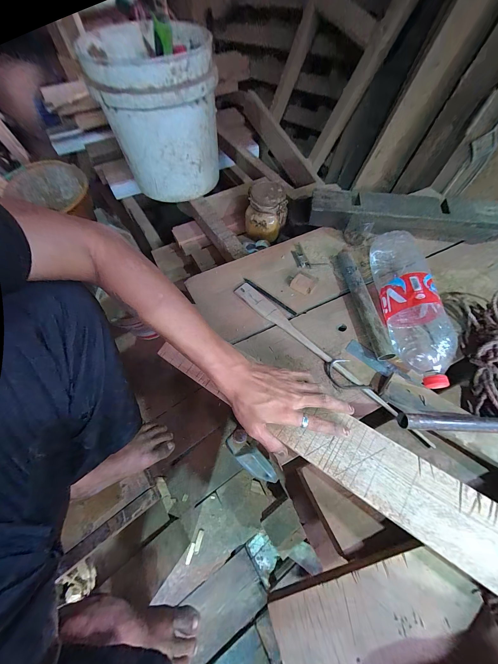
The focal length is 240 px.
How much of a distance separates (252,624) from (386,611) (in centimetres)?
78.4

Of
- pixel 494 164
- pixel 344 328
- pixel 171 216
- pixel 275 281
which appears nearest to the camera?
pixel 344 328

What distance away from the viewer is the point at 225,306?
0.48m

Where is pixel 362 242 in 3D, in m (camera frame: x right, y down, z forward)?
(0.268, -0.213, 0.556)

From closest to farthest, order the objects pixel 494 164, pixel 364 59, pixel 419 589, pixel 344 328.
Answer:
pixel 419 589 → pixel 344 328 → pixel 494 164 → pixel 364 59

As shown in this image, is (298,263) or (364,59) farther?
(364,59)

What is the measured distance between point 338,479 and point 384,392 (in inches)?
6.25

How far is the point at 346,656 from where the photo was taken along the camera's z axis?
0.818 feet

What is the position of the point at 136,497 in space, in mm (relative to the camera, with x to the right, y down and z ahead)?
(-235, 345, 489)

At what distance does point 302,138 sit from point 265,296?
1274mm

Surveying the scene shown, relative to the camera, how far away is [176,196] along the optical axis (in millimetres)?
699

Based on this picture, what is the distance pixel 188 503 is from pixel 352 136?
1502 millimetres

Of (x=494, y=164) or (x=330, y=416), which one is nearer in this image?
(x=330, y=416)

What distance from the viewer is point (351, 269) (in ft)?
1.63

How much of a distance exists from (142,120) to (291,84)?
71.6cm

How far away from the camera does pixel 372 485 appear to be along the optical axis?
29.7cm

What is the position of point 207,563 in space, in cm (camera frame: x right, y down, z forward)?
(-14.3, 79.5, 80.8)

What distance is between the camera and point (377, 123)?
33.87 inches

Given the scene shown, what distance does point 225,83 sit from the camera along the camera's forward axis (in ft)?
3.56

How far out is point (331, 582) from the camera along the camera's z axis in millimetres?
275

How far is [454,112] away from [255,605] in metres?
1.53

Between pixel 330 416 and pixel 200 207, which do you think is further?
pixel 200 207

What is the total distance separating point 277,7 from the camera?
774 millimetres
